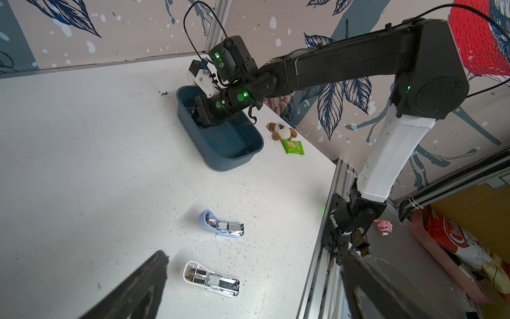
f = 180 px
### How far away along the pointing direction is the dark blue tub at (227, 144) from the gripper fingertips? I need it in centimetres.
40.8 centimetres

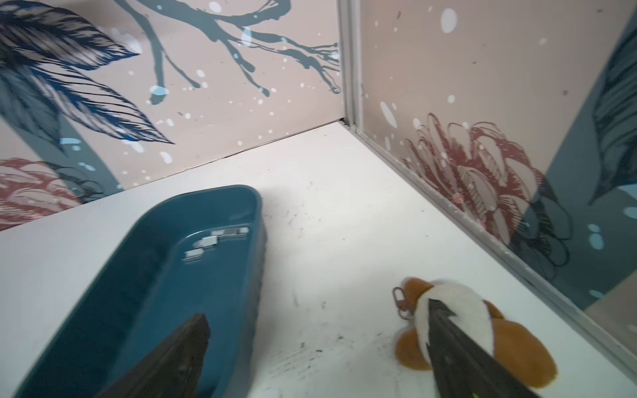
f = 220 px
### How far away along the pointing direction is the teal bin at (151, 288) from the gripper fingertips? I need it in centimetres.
13.8 centimetres

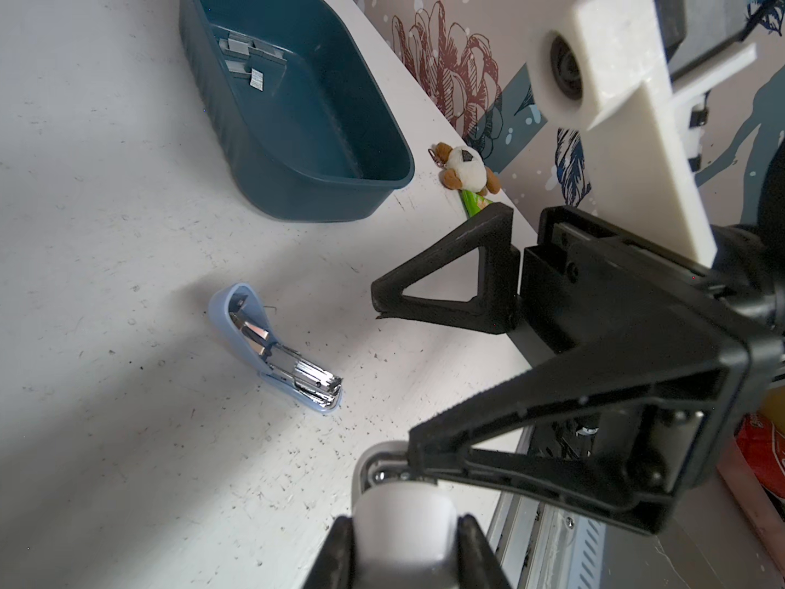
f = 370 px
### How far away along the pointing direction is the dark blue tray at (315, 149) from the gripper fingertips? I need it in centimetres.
35.3 centimetres

